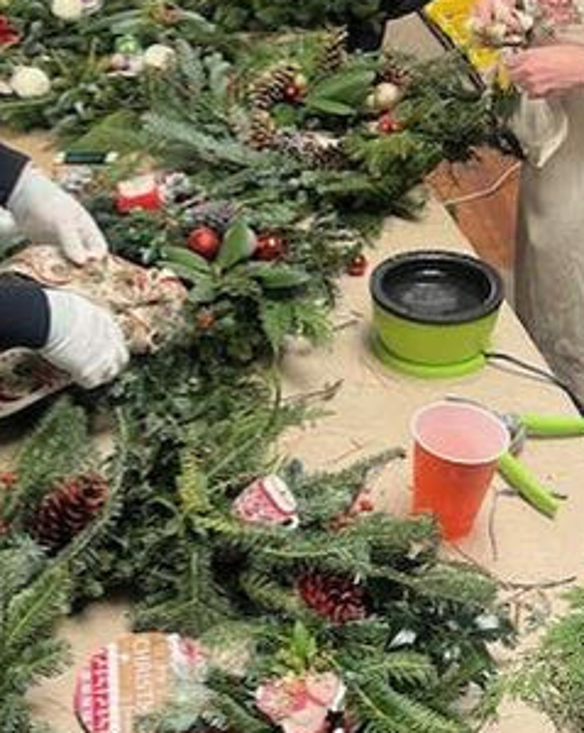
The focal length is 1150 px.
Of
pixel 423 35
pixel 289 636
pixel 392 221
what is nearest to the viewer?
pixel 289 636

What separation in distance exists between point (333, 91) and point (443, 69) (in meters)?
0.22

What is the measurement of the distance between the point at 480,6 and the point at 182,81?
1.78 feet

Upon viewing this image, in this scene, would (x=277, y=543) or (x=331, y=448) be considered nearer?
(x=277, y=543)

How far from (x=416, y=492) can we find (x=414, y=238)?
2.00 ft

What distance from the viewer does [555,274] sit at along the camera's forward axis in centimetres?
211

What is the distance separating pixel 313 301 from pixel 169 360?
22 cm

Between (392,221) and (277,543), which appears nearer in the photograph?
(277,543)

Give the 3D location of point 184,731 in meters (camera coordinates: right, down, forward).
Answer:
(-0.09, 0.31, 1.01)

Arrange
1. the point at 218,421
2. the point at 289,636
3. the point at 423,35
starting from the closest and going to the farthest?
the point at 289,636
the point at 218,421
the point at 423,35

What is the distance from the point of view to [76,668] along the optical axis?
1.11 meters

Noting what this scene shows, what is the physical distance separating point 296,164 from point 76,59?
598 millimetres

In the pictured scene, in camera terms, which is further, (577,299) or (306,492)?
(577,299)

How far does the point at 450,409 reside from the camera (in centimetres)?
127

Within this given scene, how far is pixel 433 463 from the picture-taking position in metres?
1.21

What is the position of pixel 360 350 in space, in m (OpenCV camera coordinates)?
(0.09, -0.02, 1.53)

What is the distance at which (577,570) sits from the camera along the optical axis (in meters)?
1.23

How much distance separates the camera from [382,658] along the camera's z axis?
41.6 inches

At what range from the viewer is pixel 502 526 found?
128cm

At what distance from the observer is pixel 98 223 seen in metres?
1.68

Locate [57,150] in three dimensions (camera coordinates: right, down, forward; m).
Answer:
(-0.40, -0.37, 1.93)

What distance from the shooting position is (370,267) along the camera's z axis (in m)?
1.68

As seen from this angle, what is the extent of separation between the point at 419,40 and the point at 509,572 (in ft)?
7.00
